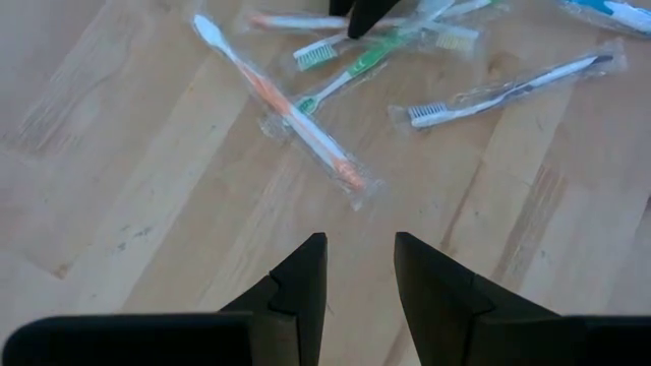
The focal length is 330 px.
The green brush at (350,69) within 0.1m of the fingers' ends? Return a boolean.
false
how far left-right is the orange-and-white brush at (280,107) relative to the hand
49mm left
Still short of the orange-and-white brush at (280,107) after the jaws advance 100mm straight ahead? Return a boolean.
true
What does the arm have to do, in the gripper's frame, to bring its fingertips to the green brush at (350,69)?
7mm right, 53mm up, 188mm forward
